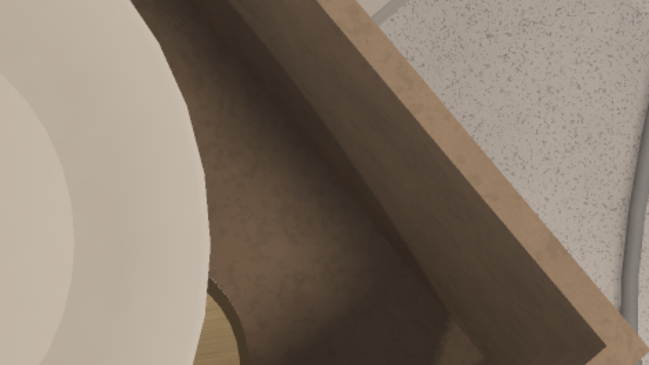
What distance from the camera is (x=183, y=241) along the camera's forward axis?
1.615 feet

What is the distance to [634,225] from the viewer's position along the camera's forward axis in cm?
63.9

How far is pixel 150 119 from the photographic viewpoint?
49.7 centimetres

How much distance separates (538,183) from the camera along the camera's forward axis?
25.42 inches

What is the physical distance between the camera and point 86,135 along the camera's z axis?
1.680 feet

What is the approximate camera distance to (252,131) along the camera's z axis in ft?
2.099

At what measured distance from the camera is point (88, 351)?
1.678 ft

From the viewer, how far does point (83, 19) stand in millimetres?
504

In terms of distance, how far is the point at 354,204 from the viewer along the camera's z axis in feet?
2.094
